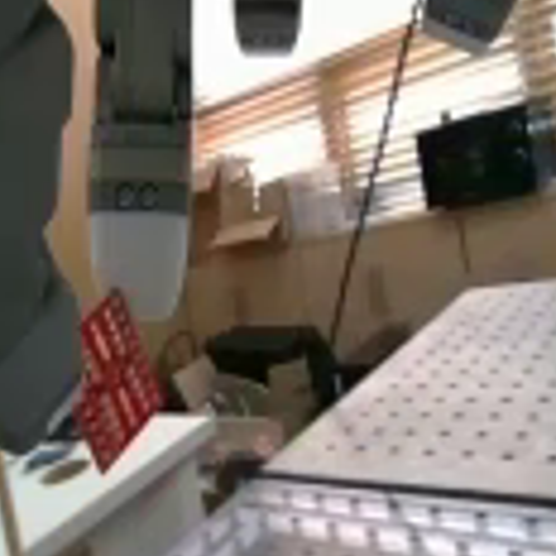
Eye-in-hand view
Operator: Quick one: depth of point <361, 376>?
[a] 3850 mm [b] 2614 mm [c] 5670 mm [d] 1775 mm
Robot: [b]
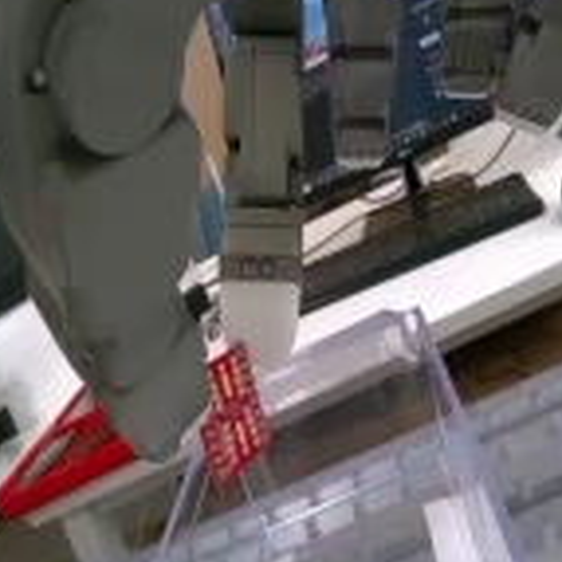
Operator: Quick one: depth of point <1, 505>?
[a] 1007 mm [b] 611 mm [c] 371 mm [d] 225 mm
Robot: [b]
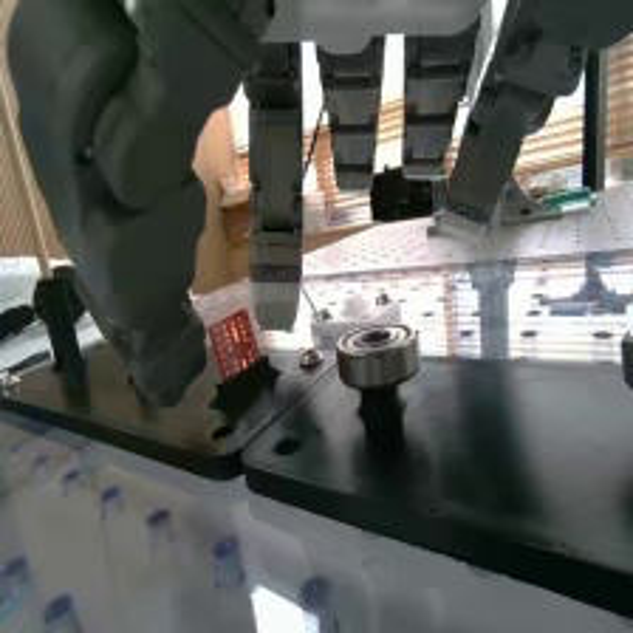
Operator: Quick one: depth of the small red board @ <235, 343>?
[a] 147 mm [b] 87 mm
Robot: [a]
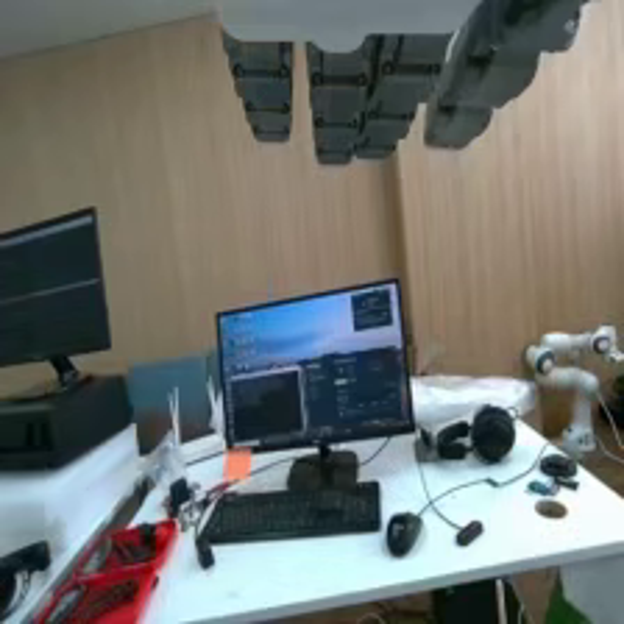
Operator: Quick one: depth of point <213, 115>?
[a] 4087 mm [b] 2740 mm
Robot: [b]
